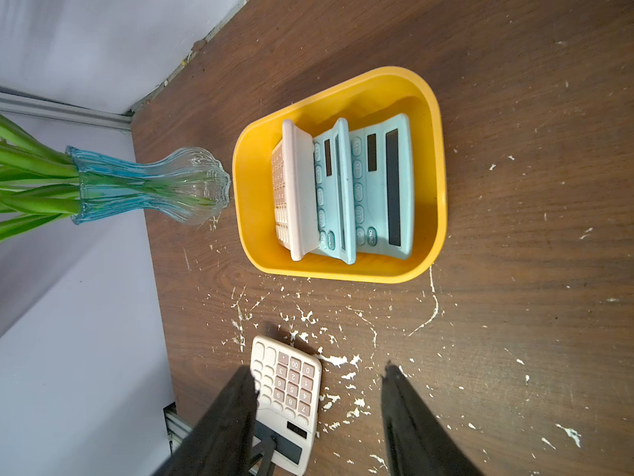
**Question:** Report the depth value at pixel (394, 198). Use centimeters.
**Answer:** about 23.9 centimeters

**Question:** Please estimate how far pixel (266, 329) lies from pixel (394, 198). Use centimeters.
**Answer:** about 29.5 centimeters

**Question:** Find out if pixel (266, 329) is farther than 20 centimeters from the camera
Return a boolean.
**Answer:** true

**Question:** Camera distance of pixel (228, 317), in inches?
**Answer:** about 19.3 inches

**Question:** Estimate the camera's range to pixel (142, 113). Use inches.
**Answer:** about 23.3 inches

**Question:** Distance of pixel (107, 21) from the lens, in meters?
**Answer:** about 0.402 meters

